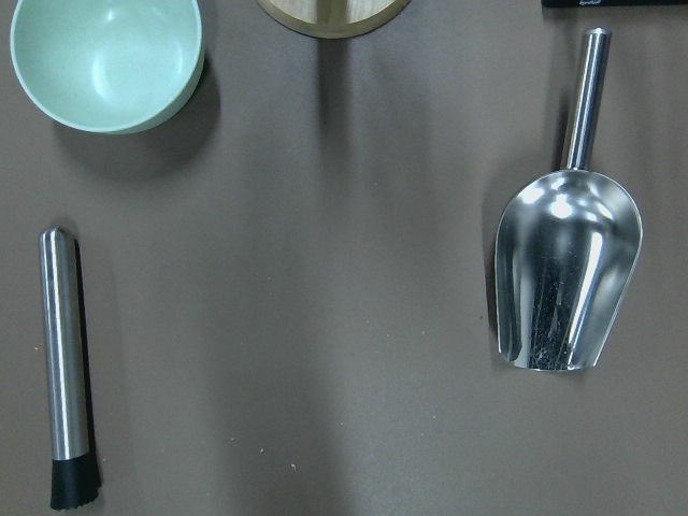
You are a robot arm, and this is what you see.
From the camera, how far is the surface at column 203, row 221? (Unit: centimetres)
39
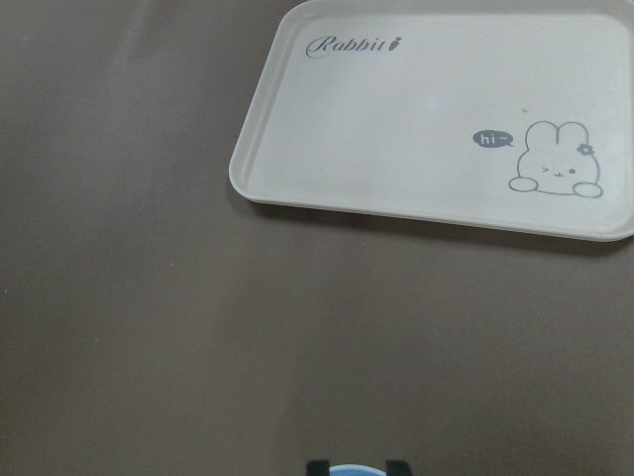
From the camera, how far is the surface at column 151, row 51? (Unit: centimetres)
48
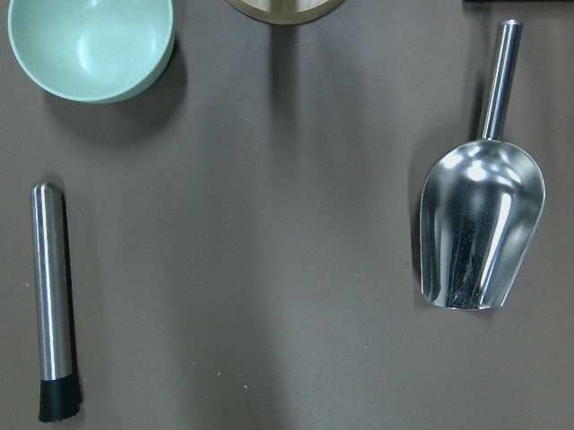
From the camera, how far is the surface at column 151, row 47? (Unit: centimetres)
38
